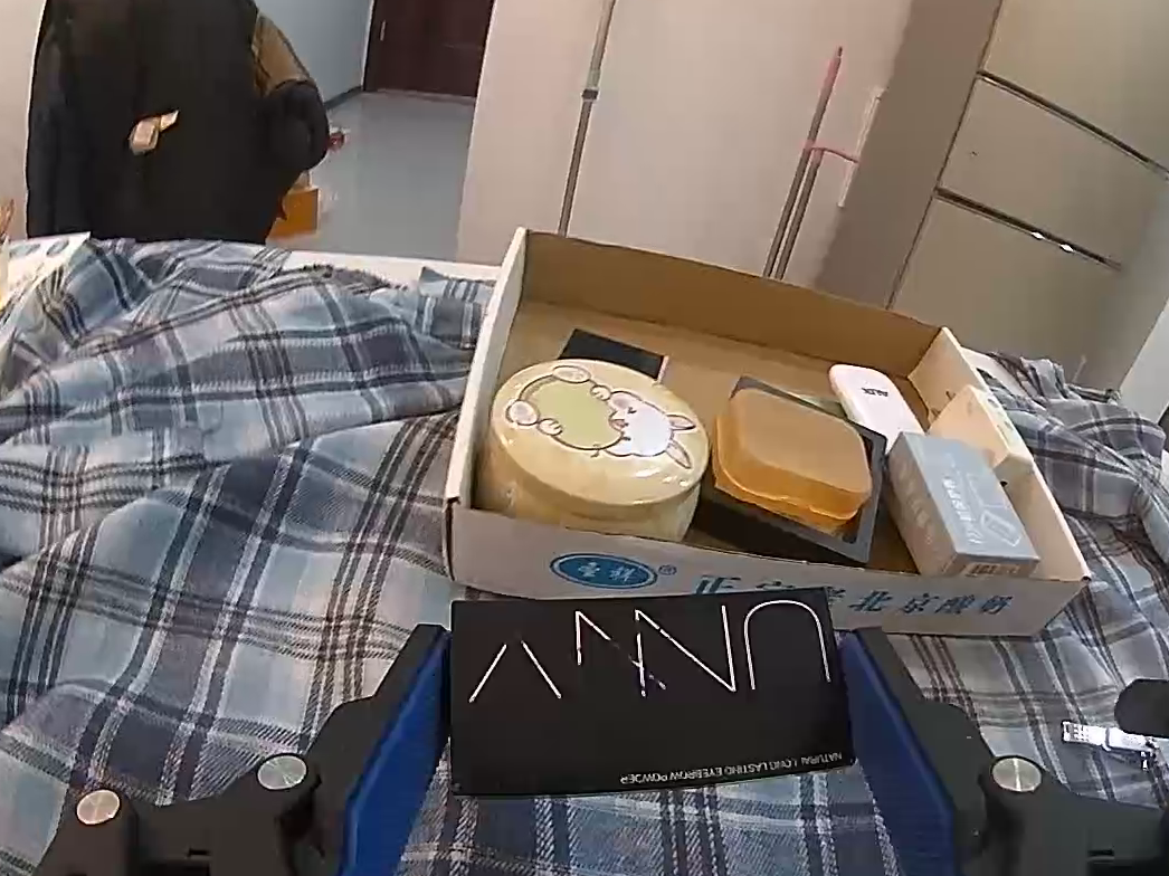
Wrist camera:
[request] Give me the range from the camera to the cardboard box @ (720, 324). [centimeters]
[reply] 35.5
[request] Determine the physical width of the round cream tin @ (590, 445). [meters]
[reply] 0.066
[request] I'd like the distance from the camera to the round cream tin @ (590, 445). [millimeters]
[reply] 201
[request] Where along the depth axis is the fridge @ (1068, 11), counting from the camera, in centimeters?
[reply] 88.0
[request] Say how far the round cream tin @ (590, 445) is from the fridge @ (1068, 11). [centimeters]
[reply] 131.3
